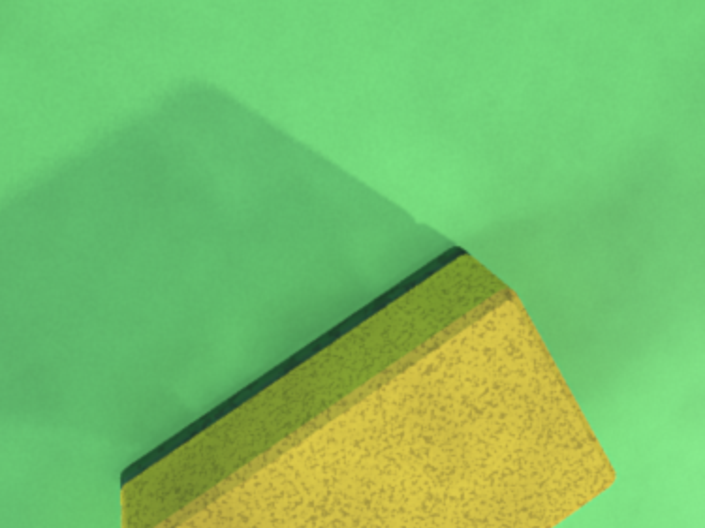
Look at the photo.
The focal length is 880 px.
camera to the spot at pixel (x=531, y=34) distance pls 8.2 inches.
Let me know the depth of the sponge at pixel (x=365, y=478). 7.7 inches.
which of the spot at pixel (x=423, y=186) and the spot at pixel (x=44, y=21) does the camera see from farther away The spot at pixel (x=423, y=186).
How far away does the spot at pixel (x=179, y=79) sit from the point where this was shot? 7.5 inches.
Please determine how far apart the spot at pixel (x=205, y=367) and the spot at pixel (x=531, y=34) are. 4.4 inches.
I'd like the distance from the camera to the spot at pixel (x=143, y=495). 7.9 inches.
